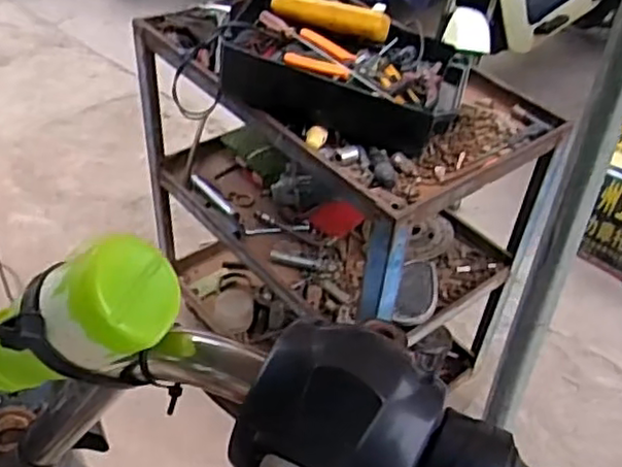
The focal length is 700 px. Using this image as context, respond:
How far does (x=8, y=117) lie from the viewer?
217.3 centimetres

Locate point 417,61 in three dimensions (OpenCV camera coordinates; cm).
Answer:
(16.1, -25.9, 105.7)

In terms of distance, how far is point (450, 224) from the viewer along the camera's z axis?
132.1 cm

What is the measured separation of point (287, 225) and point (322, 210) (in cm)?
7.2

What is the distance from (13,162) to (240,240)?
1.088m

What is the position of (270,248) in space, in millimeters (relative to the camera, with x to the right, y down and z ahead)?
(-74, 29, 1275)

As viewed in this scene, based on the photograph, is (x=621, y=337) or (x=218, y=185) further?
(x=621, y=337)

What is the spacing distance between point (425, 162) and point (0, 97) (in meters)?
1.707

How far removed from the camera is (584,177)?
34.0 centimetres

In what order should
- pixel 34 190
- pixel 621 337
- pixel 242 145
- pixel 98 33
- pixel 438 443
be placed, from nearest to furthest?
pixel 438 443, pixel 242 145, pixel 621 337, pixel 34 190, pixel 98 33

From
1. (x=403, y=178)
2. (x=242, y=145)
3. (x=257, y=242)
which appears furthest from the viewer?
(x=242, y=145)

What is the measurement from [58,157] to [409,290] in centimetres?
137.8

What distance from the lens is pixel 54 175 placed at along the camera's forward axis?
2061 millimetres

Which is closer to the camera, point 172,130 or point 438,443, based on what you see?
point 438,443

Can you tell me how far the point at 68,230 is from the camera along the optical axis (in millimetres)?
1811

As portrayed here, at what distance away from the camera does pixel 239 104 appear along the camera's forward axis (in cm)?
103.4

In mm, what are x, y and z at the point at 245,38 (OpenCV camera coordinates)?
(-96, -288, 1049)

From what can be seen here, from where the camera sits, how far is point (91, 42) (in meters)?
2.701

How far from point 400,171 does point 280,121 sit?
0.195 metres

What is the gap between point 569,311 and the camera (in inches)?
64.86

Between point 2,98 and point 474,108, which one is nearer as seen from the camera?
point 474,108

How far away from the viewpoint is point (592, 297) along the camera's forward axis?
64.46 inches

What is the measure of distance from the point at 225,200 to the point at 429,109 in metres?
0.523
